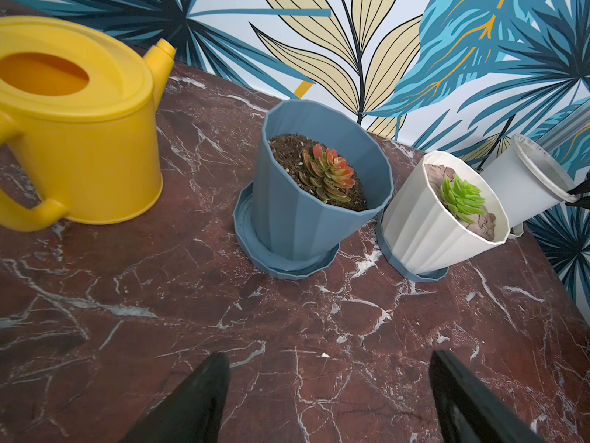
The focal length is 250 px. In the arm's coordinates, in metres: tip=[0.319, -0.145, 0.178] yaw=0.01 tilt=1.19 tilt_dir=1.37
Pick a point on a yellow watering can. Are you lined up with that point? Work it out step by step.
Yellow watering can: at (48, 100)
Where the gripper would land if lowered vertically: (238, 399)
Gap right in the image ~ -0.163 m
Gap up in the image ~ 0.126 m
Image right, in the arm's axes = (cos(yaw), sin(yaw)) = (cos(0.01), sin(0.01)) = (1.000, 0.010)
Image up, in the arm's axes = (-sin(yaw), cos(yaw)) = (-0.010, 1.000)
Move = gap right * image right + gap up * image up = -0.163 * (1.000, 0.010) + 0.126 * (-0.010, 1.000) = (-0.164, 0.124) m
Target = tip + move = (0.319, -0.145) + (-0.164, 0.124) = (0.155, -0.021) m
Length of the move = sqrt((-0.164)**2 + 0.124**2) = 0.206 m
Lined up (within 0.02 m)? 0.206 >= 0.02, so no
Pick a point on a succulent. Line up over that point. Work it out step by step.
Succulent: at (328, 172)
Where the gripper would land if lowered vertically: (238, 399)
Gap right in the image ~ 0.028 m
Gap up in the image ~ 0.168 m
Image right, in the arm's axes = (cos(yaw), sin(yaw)) = (cos(0.01), sin(0.01)) = (1.000, 0.010)
Image up, in the arm's axes = (-sin(yaw), cos(yaw)) = (-0.010, 1.000)
Move = gap right * image right + gap up * image up = 0.028 * (1.000, 0.010) + 0.168 * (-0.010, 1.000) = (0.026, 0.168) m
Target = tip + move = (0.319, -0.145) + (0.026, 0.168) = (0.345, 0.023) m
Length of the move = sqrt(0.026**2 + 0.168**2) = 0.170 m
Lined up before moving (within 0.02 m)? 0.170 >= 0.02, so no
